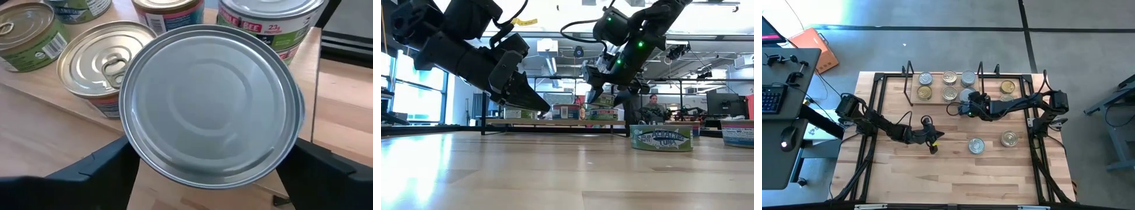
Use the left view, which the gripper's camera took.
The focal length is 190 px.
[request] Estimate the gripper-frame move that brings the fingertips to the silver tin located at [213, 105]. In mm, please.
[reply] 0 mm to the right / 26 mm up / 17 mm back.
